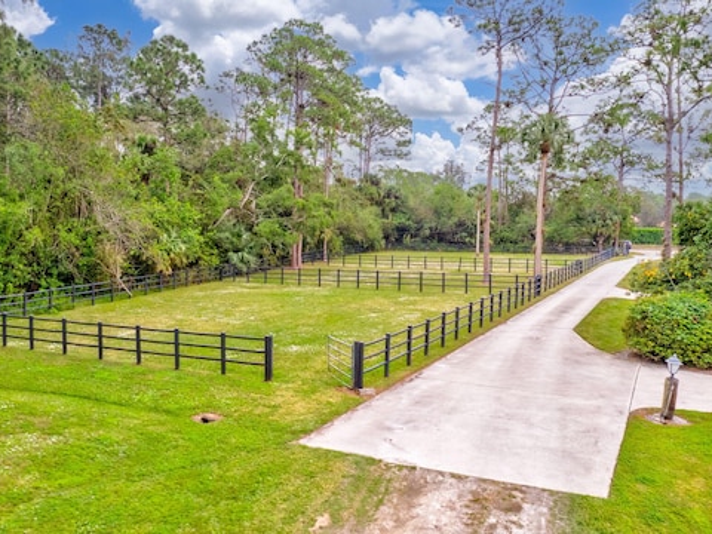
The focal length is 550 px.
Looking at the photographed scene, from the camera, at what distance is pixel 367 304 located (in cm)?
2351

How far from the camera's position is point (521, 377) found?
12674mm

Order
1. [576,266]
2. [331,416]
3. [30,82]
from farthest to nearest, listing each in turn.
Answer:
[576,266] > [30,82] > [331,416]

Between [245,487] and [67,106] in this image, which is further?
[67,106]

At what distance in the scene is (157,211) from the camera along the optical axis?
27898mm

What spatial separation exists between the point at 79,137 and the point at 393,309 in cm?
1609

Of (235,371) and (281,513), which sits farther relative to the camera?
(235,371)

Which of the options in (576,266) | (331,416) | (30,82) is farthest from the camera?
(576,266)

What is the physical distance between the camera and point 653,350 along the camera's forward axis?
559 inches

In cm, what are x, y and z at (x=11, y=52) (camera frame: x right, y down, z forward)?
(-1737, -1079, 2721)

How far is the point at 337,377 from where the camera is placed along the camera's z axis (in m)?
12.3

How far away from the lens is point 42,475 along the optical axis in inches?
280

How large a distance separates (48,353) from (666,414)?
13922 mm

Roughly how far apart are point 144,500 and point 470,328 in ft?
42.7

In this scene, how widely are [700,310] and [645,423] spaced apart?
19.3 feet

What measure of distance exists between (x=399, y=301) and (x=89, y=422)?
55.1ft

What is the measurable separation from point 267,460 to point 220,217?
28.8m

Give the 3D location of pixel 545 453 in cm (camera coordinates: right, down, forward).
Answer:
(279, 275, 834)

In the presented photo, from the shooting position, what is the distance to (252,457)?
7.92 meters

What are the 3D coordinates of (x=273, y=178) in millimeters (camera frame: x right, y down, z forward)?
(-6039, -6448, 40306)

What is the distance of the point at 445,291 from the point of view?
2852 cm

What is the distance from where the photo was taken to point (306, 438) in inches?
346

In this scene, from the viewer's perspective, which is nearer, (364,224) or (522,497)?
(522,497)
